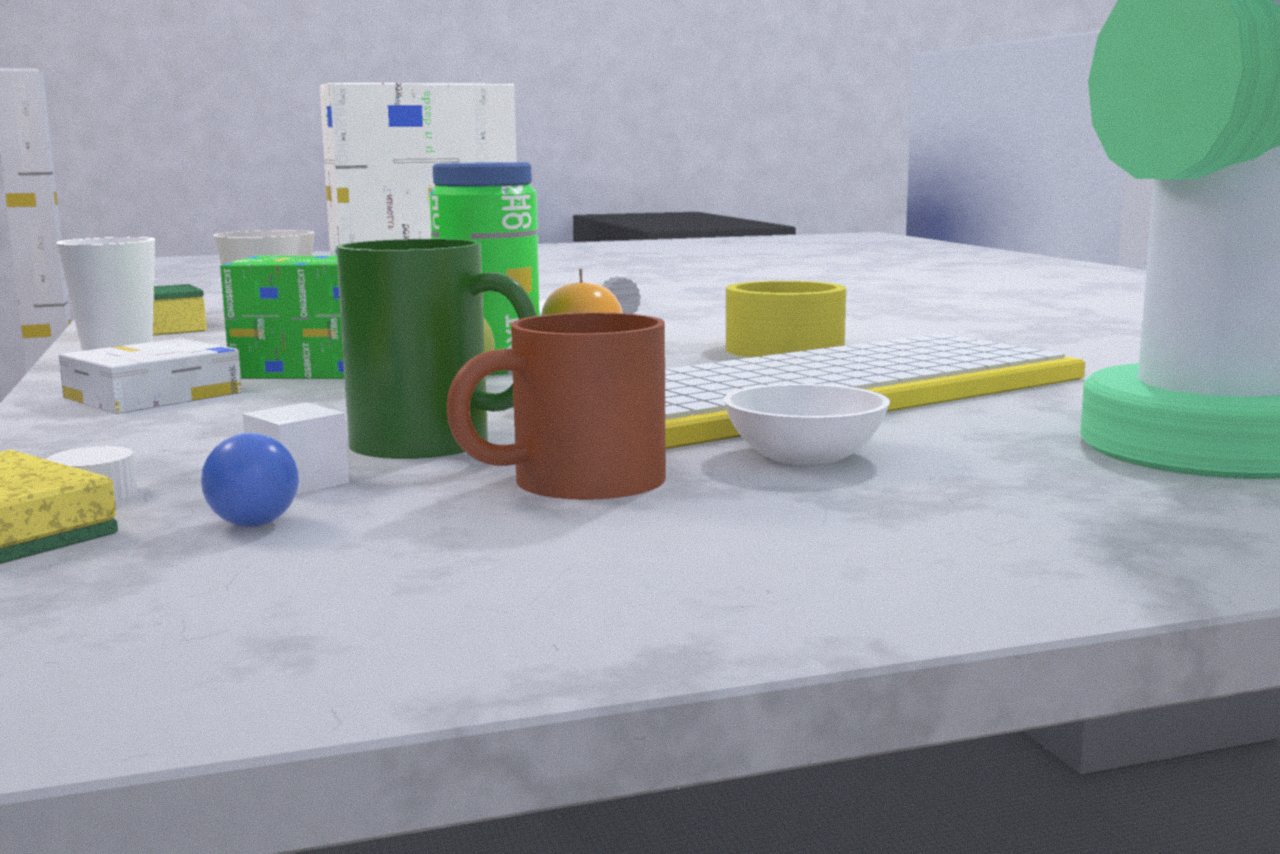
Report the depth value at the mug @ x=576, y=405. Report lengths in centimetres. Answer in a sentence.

The mug @ x=576, y=405 sits 56.6cm from the camera.

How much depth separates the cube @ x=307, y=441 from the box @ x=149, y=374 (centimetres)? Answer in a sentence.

With the cube @ x=307, y=441 set to zero depth, the box @ x=149, y=374 sits at 18.8cm.

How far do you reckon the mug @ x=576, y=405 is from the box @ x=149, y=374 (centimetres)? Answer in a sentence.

From the mug @ x=576, y=405 to the box @ x=149, y=374 it is 34.5cm.

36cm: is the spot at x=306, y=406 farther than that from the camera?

yes

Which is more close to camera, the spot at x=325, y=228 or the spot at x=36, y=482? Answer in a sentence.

When the spot at x=325, y=228 and the spot at x=36, y=482 are compared by distance to the camera, the closer is the spot at x=36, y=482.

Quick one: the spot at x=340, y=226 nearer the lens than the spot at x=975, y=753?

yes

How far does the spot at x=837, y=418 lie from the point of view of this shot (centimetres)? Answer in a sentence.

The depth of the spot at x=837, y=418 is 60.4cm.

